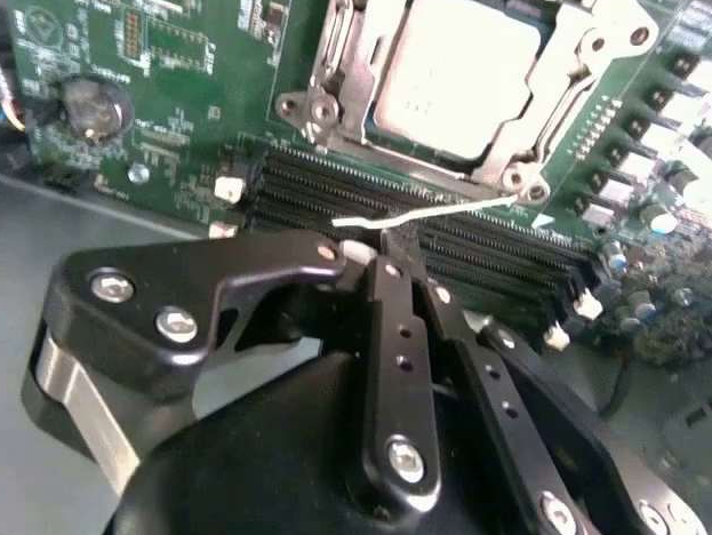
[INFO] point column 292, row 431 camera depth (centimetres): 7.0
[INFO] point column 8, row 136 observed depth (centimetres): 17.0
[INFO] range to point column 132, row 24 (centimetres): 14.4
